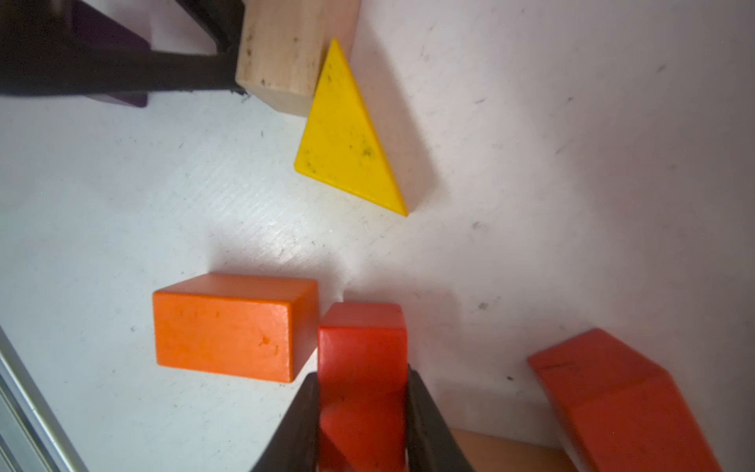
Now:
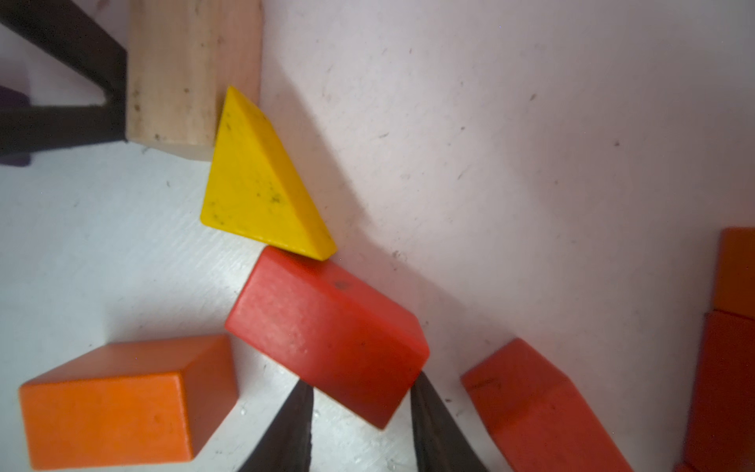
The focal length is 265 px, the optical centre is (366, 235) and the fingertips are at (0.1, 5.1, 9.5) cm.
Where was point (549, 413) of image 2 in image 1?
[638, 403]
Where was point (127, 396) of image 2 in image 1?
[240, 316]
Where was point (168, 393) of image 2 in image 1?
[277, 320]
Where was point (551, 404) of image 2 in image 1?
[642, 394]
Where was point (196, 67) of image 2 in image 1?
[307, 16]
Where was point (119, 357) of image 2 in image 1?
[226, 284]
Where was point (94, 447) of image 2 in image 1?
[209, 355]
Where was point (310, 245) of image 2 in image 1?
[395, 201]
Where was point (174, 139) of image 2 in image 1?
[278, 86]
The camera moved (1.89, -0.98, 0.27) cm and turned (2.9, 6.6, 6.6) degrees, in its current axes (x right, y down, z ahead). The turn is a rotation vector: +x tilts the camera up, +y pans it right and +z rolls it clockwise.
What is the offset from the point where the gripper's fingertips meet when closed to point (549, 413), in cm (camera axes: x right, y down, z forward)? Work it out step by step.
Same point in image 1: (638, 403)
Lens distortion: small
With the camera's turn undone = (638, 403) rotated by (-2.9, -6.6, -6.6) degrees = (604, 375)
Shift in x = 604 − 549 = 55 px
Pixels from centre = 604 − 366 = 238 px
Depth = (focal length × move right − pixels from centre × move ahead) / shift = (265 × 1.89 − 238 × 0.27) / 55 = (500.85 − 64.26) / 55 = 436.59 / 55 = 7.9 cm
Right of the camera ≈ 5.5 cm
Down from the camera ≈ 5.0 cm
Offset = (right, down, depth) − fingertips = (5.5, 5.0, 7.9) − (0.1, 5.1, 9.5) = (5.4, -0.1, -1.6) cm
Between the fingers? no
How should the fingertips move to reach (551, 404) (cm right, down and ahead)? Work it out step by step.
Same point in image 1: (642, 394)
Lens distortion: small
With the camera's turn undone = (642, 394) rotated by (-2.9, -6.6, -6.6) degrees = (606, 365)
Shift in x = 606 − 551 = 55 px
Pixels from centre = 606 − 366 = 240 px
Depth = (focal length × move right − pixels from centre × move ahead) / shift = (265 × 1.89 − 240 × 0.27) / 55 = (500.85 − 64.8) / 55 = 436.05 / 55 = 7.9 cm
Right of the camera ≈ 5.6 cm
Down from the camera ≈ 4.7 cm
Offset = (right, down, depth) − fingertips = (5.6, 4.7, 7.9) − (0.1, 5.1, 9.5) = (5.5, -0.4, -1.6) cm
Between the fingers? no
